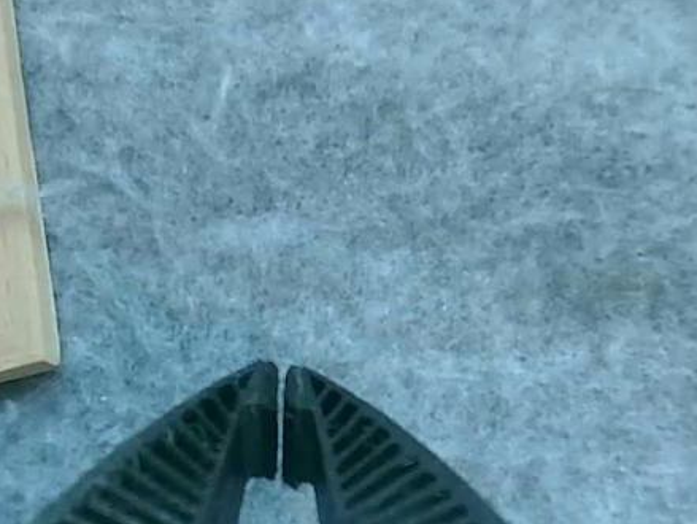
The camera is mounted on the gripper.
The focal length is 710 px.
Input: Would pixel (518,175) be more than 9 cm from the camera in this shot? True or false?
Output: true
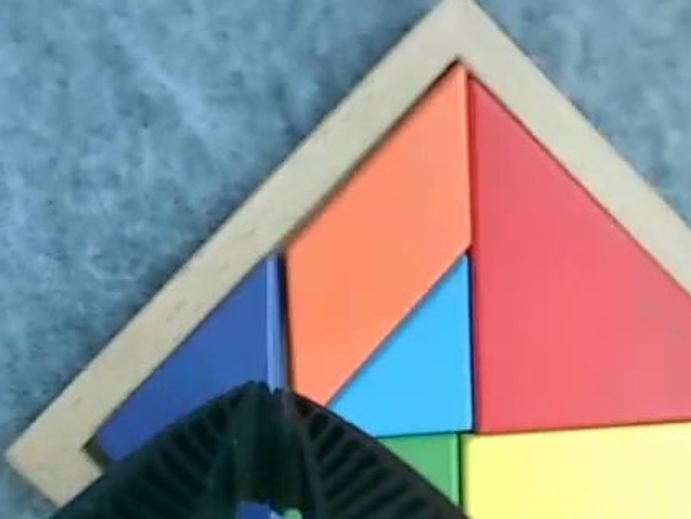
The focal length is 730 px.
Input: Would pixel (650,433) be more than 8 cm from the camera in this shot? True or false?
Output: true
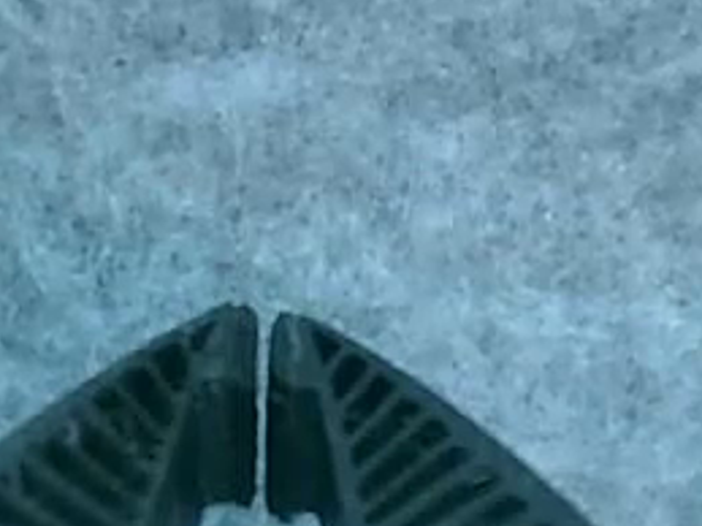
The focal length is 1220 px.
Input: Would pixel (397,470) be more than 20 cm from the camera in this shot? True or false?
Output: false
